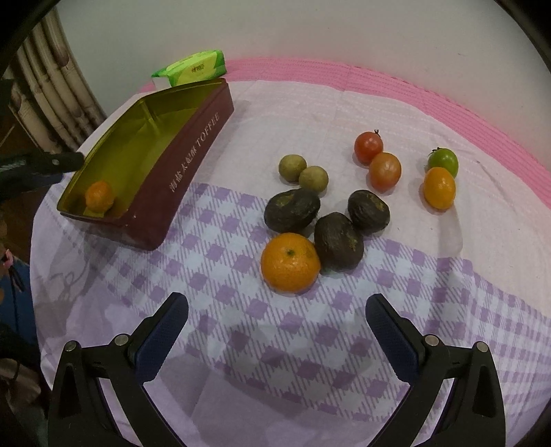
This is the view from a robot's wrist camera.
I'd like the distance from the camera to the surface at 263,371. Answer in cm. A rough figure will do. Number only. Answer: 12
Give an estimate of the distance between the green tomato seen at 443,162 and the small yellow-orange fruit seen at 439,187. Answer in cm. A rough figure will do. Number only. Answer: 4
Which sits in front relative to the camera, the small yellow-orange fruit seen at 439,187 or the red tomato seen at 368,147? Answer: small yellow-orange fruit
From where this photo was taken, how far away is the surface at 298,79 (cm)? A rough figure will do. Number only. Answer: 30
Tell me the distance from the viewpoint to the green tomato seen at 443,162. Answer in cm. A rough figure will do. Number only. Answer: 15
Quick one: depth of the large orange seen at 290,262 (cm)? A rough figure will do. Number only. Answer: 12
